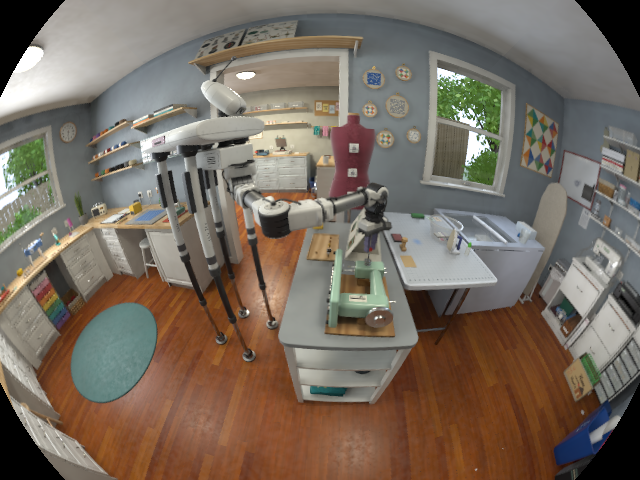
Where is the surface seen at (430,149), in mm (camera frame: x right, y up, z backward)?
(955, 782, -1536)

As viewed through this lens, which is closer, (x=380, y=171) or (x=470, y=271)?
(x=470, y=271)

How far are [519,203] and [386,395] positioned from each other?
243.7 cm

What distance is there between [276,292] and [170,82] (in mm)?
2415

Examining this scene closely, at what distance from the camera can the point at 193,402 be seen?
89.9cm

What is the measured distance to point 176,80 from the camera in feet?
4.293

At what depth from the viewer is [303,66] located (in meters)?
2.517

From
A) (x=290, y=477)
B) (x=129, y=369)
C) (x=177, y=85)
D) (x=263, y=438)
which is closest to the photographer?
(x=290, y=477)

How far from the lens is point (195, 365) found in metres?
1.151

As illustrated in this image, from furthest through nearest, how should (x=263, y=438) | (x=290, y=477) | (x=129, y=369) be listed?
(x=129, y=369) > (x=263, y=438) > (x=290, y=477)

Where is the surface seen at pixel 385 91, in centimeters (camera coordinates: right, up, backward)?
(53.0, 120.1, -135.6)

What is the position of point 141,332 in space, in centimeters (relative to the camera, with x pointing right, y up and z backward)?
(-159.6, -82.7, -127.8)

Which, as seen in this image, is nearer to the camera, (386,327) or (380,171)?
(386,327)

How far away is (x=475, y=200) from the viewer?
5.629ft

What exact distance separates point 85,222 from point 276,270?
9.388ft

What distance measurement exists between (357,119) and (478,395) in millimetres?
2092

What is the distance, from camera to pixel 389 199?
5.952 feet

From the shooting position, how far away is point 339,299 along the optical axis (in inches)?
26.92

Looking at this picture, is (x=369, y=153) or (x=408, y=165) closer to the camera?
(x=369, y=153)

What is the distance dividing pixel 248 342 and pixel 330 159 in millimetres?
3015

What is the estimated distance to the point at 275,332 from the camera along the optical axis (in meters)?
1.499

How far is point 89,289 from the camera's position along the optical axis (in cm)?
142.5

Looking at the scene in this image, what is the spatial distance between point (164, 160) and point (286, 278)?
1586 millimetres
